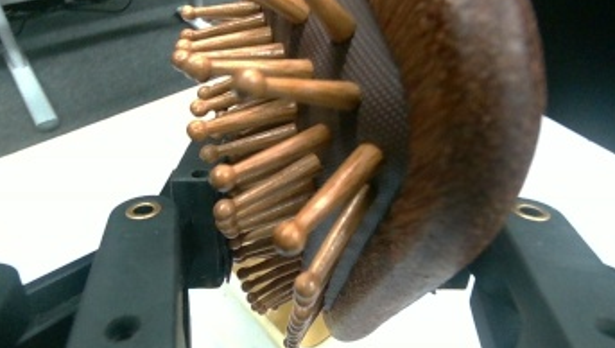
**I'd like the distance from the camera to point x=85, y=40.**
roughly 60.6 inches

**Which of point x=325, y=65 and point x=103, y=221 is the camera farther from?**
point x=103, y=221

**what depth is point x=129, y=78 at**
roughly 55.9 inches

